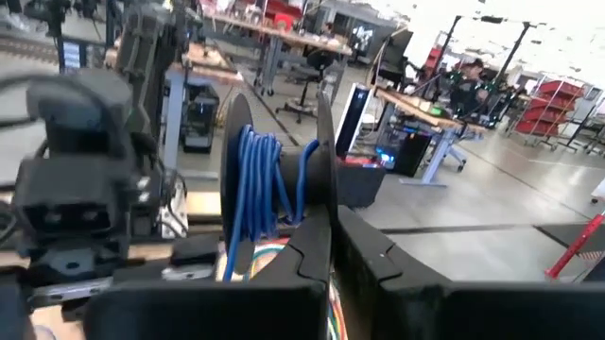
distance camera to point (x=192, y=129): 251.1 centimetres
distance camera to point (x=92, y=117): 23.1 centimetres
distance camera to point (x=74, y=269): 21.2 centimetres
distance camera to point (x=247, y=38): 447.5 centimetres
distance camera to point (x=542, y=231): 293.3 centimetres
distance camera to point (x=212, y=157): 262.5 centimetres
